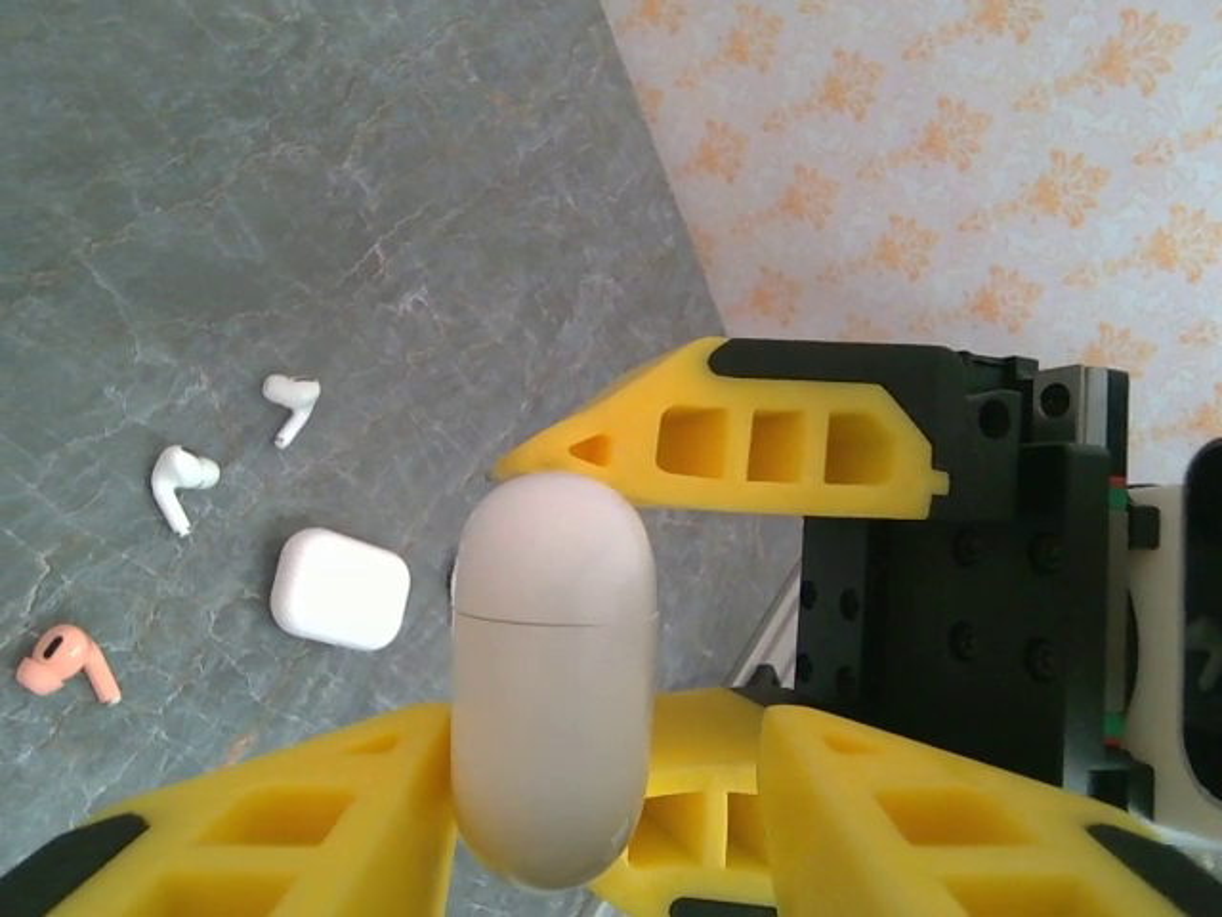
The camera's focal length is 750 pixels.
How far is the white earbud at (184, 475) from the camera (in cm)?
26.9
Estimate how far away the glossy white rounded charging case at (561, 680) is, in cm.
8.3
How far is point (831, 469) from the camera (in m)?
0.120
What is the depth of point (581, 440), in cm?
10.9
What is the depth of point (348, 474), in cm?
34.6
